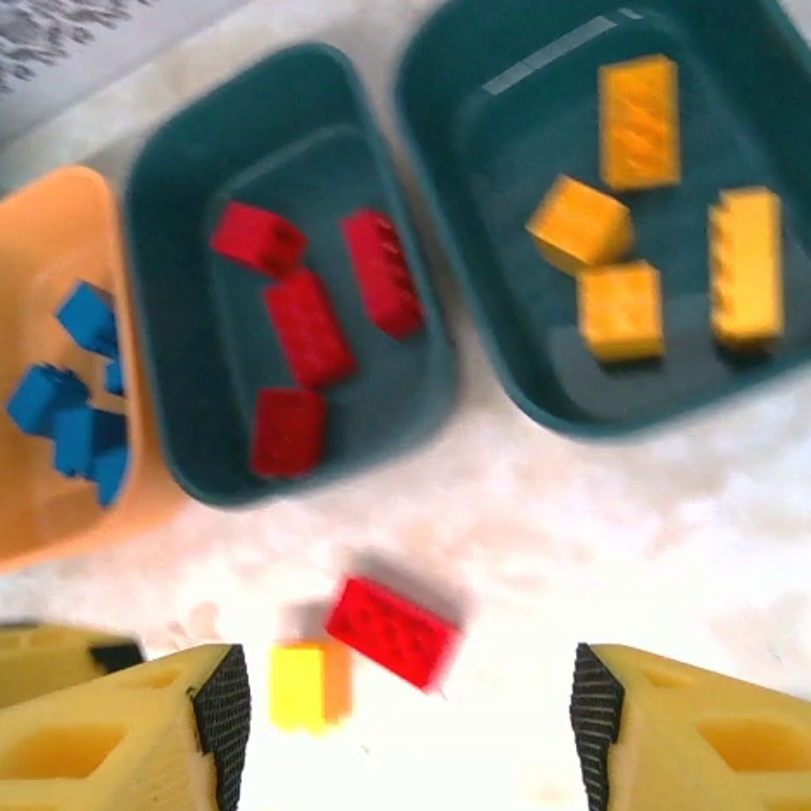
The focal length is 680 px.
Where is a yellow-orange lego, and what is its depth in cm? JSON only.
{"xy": [639, 107], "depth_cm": 33.4}
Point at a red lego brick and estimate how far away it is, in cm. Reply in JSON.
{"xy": [397, 634], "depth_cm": 33.6}
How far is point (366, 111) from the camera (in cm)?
34.7
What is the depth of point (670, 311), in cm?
33.1
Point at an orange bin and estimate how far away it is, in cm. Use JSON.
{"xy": [11, 513], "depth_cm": 45.4}
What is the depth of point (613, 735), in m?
0.078
